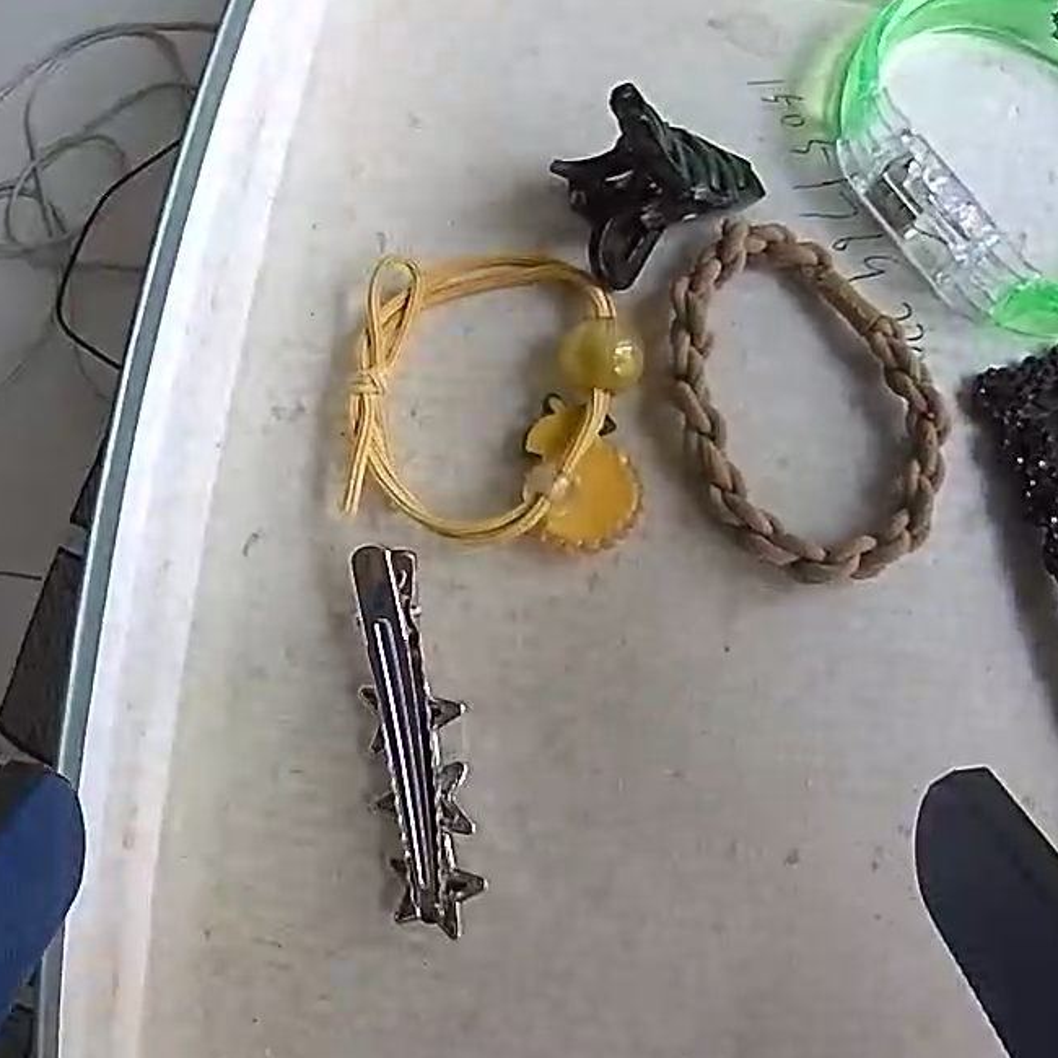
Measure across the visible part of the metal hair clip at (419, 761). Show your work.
Actual size ≈ 6.6 cm
Endpoints: (392, 548), (441, 932)
Apparent size = √((441 − 392)² + (932 − 548)²) = 387 px
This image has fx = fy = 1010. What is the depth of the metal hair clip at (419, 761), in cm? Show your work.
Depth = focal length × actual size / apparent size = 1010 × 6.6 / 387 = 17.2 cm
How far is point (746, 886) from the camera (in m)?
0.155
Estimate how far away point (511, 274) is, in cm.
17.9
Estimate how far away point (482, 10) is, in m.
0.195
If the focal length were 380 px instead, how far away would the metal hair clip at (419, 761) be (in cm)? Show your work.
Depth = focal length × actual size / apparent size = 380 × 6.6 / 387 = 6.5 cm
